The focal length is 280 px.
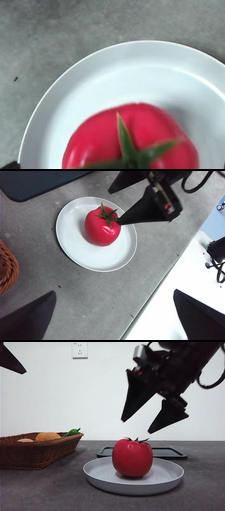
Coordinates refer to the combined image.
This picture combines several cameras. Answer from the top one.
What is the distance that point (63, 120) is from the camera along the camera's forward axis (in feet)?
0.766

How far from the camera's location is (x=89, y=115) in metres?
0.230

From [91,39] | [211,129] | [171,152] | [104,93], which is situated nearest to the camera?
[171,152]

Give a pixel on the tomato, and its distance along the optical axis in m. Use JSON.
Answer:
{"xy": [130, 168], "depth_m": 0.149}

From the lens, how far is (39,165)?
22.6cm

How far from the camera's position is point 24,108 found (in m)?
0.257

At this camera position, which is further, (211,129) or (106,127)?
(211,129)

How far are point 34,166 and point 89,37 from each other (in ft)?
0.388

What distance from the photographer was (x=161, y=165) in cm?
15.0

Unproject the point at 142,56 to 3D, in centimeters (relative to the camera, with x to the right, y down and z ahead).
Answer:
(2.4, -2.1, 22.2)

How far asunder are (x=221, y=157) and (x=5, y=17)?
0.775 ft

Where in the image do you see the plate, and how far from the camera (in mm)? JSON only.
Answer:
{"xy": [219, 114], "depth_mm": 198}

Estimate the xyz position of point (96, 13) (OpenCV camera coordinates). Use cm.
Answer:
(-1.4, -6.3, 26.0)

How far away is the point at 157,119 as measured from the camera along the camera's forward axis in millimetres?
162

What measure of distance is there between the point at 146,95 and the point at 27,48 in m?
0.126

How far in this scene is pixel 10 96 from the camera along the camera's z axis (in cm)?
26.4

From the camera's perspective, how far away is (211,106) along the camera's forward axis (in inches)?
7.92

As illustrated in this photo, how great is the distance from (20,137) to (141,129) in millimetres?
134

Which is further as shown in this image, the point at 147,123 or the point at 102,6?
the point at 102,6
